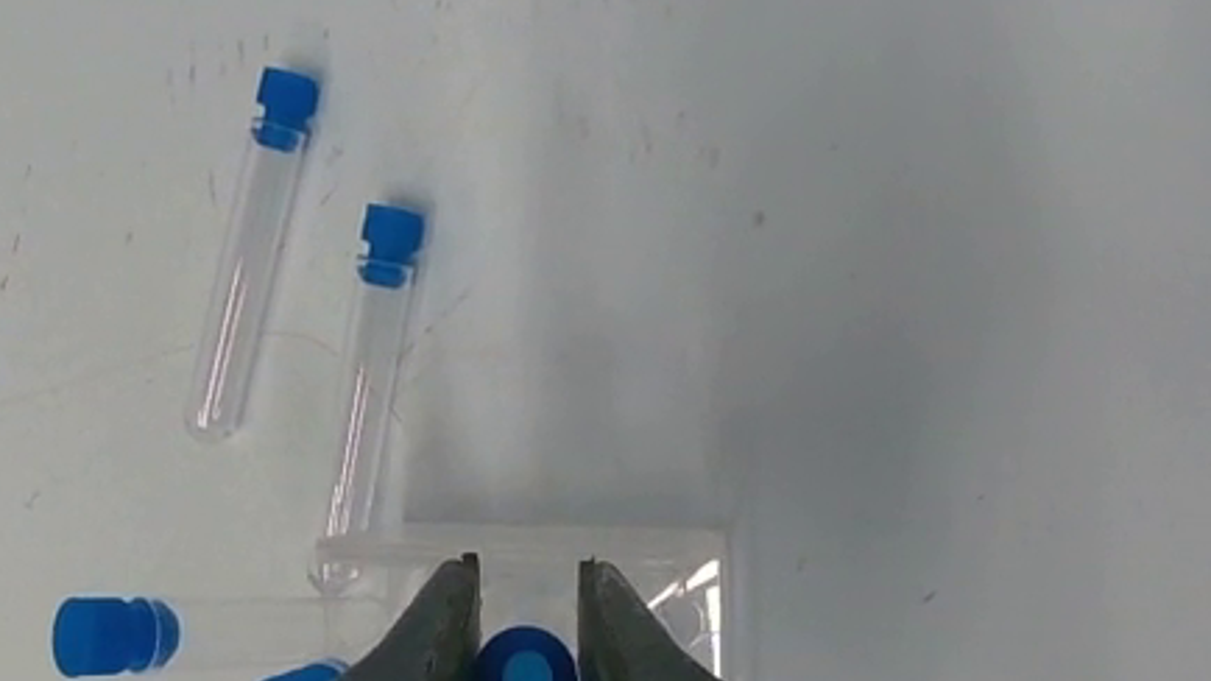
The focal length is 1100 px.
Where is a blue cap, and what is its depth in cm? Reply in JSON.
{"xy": [107, 634], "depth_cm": 16.9}
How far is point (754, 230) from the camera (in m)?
0.212
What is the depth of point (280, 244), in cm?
25.4
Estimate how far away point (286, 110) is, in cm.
24.5
